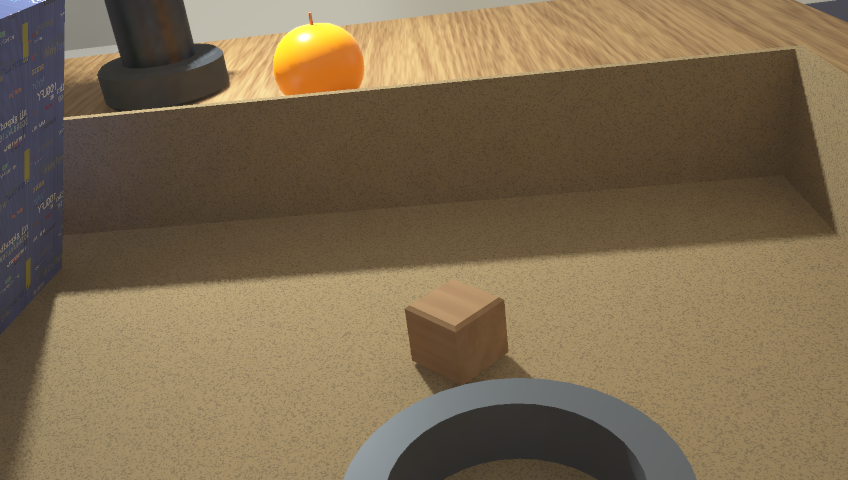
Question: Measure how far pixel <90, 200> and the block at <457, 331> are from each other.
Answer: It's about 284 millimeters.

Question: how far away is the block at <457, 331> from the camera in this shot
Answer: 302 millimeters, roughly.

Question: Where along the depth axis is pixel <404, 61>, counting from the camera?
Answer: About 787 millimeters from the camera.

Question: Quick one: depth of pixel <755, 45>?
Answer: Pixel <755, 45> sits about 700 millimeters away.

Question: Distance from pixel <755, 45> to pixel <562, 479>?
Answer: The distance is about 558 millimeters.

